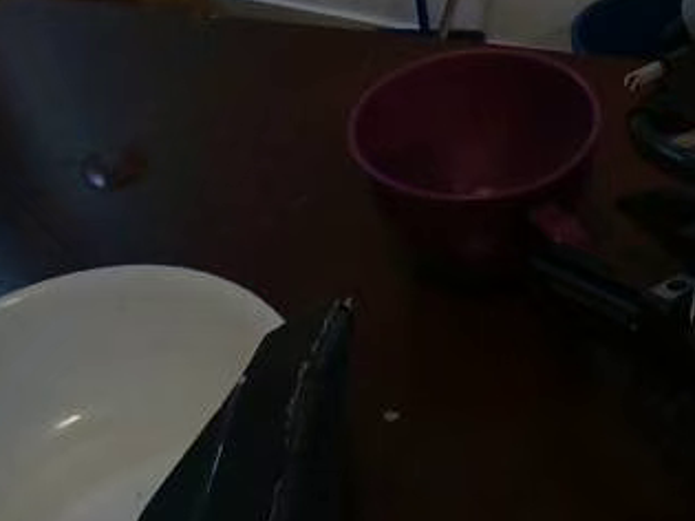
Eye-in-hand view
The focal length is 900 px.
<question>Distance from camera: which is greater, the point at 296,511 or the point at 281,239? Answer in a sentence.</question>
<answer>In this photo, of the point at 296,511 and the point at 281,239, the more distant one is the point at 281,239.</answer>
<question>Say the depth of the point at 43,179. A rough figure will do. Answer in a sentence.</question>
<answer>Measured from the camera, the point at 43,179 is 48 centimetres away.</answer>
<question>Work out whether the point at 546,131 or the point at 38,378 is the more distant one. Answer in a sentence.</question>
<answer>Of the pair the point at 546,131 and the point at 38,378, the one farther out is the point at 546,131.</answer>
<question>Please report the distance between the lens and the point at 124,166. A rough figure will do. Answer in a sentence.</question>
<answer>The point at 124,166 lies at roughly 48 centimetres from the camera.</answer>
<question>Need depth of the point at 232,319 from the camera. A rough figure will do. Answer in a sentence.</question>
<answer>From the viewpoint of this photo, the point at 232,319 is 31 centimetres away.</answer>
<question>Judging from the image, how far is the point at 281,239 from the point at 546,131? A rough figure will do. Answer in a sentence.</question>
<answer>In the real scene, the point at 281,239 and the point at 546,131 are separated by 13 centimetres, point to point.</answer>
